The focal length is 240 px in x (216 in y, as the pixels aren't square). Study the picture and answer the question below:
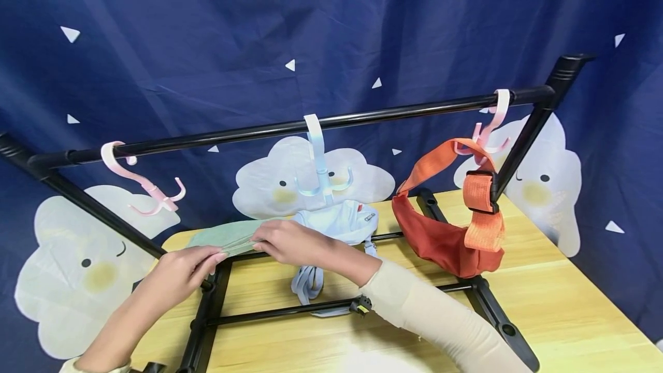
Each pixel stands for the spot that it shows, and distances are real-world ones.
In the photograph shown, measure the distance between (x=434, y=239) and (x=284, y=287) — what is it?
1.167ft

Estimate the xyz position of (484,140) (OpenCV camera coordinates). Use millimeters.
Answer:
(199, -67, 321)

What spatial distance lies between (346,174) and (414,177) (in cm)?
26.5

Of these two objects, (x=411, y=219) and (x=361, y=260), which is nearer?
(x=361, y=260)

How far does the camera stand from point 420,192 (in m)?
0.689

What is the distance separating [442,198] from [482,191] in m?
0.361

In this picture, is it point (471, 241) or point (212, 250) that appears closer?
point (471, 241)

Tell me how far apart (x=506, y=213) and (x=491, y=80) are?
378 millimetres

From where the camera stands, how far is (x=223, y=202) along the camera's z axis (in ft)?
2.274

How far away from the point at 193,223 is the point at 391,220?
595 millimetres

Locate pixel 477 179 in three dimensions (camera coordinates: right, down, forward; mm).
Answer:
(193, -10, 326)

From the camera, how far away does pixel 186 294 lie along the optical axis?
1.162 feet

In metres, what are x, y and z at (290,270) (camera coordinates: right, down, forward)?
(-0.108, 0.229, 0.596)

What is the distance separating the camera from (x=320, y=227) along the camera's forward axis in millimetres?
611

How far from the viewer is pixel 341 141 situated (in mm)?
572

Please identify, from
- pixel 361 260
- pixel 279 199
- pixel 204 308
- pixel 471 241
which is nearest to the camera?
pixel 471 241

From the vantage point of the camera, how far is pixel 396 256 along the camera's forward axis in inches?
23.07

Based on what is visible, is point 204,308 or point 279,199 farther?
point 279,199

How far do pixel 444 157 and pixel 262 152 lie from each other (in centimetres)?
40.9

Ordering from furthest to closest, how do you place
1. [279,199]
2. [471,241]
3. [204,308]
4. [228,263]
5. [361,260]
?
[279,199]
[228,263]
[204,308]
[361,260]
[471,241]

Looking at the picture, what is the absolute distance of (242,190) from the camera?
0.663 meters

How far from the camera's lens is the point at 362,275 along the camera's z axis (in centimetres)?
36.8

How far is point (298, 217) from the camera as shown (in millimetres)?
668
